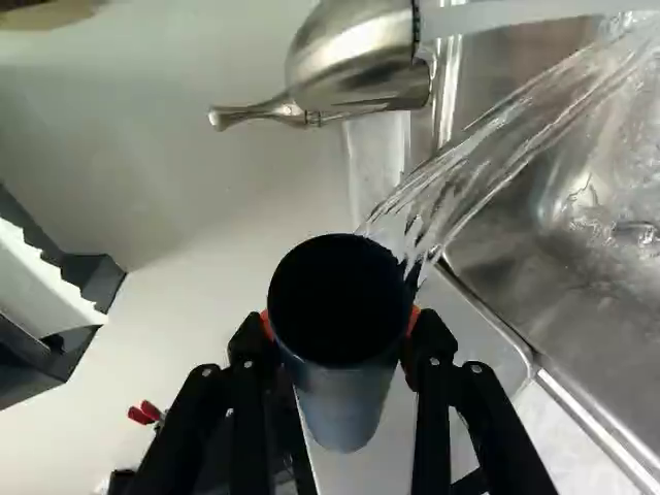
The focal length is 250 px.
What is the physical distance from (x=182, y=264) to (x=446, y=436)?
0.490 m

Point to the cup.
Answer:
[343,402]

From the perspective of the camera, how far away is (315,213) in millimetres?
488

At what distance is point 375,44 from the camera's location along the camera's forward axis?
10.5cm

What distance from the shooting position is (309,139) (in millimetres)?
409

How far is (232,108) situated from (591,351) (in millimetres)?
483

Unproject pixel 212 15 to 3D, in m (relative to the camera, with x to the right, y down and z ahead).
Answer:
(-0.154, -0.295, 0.291)

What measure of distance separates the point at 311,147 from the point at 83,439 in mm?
910

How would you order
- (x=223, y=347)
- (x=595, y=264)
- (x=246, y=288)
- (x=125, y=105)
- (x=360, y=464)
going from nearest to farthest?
(x=125, y=105), (x=595, y=264), (x=360, y=464), (x=246, y=288), (x=223, y=347)

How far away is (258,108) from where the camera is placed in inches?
10.68

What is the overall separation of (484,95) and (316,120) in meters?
0.207

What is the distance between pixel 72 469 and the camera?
647mm

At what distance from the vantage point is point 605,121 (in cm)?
31.0

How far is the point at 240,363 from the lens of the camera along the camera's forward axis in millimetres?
119

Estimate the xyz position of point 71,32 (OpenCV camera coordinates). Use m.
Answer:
(-0.302, -0.255, 0.256)

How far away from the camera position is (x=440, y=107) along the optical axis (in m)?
0.307

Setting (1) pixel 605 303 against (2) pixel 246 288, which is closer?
(1) pixel 605 303

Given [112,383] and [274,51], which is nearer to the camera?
[274,51]
